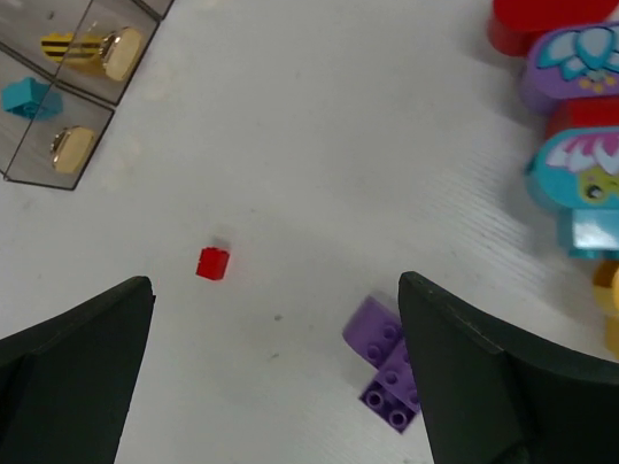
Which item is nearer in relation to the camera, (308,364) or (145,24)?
(308,364)

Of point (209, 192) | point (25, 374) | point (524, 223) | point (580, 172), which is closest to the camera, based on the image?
point (25, 374)

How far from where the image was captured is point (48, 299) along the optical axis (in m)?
0.375

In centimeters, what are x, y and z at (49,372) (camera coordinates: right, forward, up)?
(-5.0, 8.5, -2.7)

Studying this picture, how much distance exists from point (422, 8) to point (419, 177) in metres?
0.114

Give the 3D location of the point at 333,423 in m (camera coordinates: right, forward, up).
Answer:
(0.016, 0.306, -0.128)

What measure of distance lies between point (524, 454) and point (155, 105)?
350mm

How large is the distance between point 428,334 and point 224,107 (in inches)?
10.49

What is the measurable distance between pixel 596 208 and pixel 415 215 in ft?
0.345

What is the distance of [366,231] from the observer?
1.001 feet

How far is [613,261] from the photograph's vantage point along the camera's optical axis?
0.224 m

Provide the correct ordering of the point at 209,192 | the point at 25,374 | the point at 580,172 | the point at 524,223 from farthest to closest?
the point at 209,192, the point at 524,223, the point at 580,172, the point at 25,374

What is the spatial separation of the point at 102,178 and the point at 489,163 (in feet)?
0.962

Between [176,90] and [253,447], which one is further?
[176,90]

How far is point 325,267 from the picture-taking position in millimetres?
311

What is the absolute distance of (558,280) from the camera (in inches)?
10.77

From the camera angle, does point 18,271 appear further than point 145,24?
Yes

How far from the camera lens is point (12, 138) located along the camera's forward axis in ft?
1.292

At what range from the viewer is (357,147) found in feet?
1.014

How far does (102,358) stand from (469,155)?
0.816ft

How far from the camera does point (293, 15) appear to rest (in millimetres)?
326

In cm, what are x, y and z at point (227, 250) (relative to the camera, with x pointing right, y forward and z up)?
(-6.0, 33.2, -1.4)

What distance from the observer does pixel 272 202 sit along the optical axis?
0.324 m
